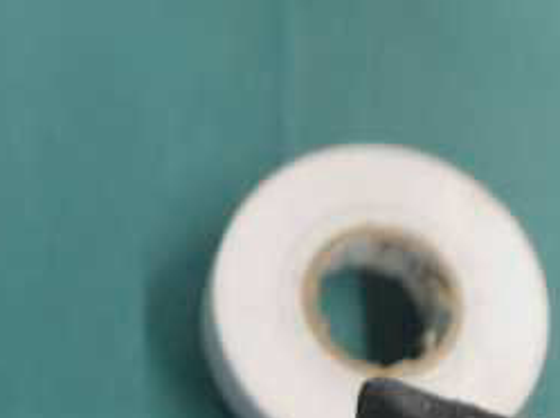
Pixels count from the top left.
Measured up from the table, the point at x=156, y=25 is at zero inches.
